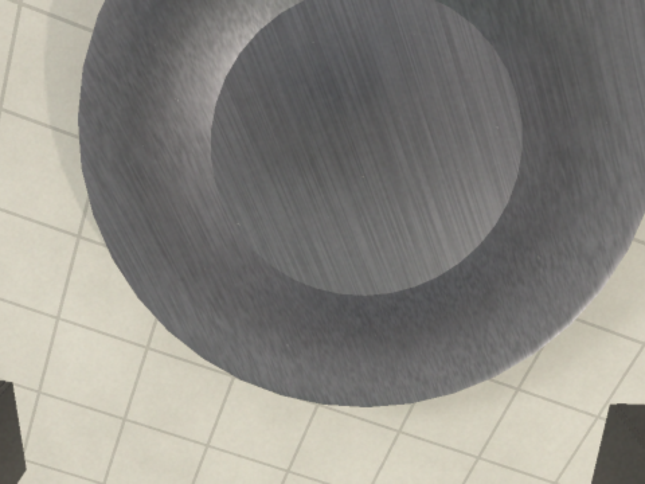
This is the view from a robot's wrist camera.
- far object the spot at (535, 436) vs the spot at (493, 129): The spot at (535, 436)
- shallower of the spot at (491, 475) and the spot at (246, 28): The spot at (246, 28)
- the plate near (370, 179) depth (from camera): 22.2 centimetres
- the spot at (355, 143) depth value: 21.7 centimetres
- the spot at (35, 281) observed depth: 24.2 centimetres
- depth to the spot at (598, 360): 25.1 centimetres
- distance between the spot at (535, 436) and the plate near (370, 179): 13.8 centimetres
